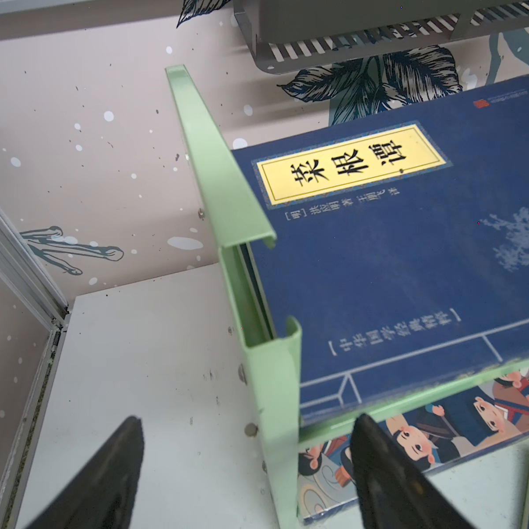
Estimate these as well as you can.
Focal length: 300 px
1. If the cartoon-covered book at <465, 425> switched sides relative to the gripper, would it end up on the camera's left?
yes
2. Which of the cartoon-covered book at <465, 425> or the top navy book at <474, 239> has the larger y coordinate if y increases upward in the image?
the top navy book
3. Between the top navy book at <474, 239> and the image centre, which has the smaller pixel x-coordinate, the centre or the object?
the centre
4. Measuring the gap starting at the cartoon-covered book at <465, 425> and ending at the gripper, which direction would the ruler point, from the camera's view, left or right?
left
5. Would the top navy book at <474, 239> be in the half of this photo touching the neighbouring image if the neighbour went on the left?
no
